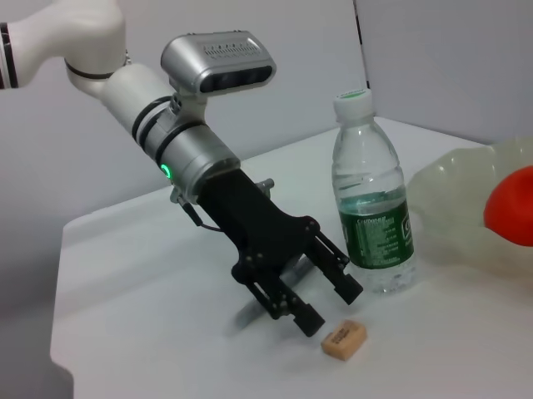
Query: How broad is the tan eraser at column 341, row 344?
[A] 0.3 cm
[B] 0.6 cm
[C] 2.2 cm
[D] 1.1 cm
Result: C
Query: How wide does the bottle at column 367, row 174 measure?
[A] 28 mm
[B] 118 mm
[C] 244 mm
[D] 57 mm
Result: D
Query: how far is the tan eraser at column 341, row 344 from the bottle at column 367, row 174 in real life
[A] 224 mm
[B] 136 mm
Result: B
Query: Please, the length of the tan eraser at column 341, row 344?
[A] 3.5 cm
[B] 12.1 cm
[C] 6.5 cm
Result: A
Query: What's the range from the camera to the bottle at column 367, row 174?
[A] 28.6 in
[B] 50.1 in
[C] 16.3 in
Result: C
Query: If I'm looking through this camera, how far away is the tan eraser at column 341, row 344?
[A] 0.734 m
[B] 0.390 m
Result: B
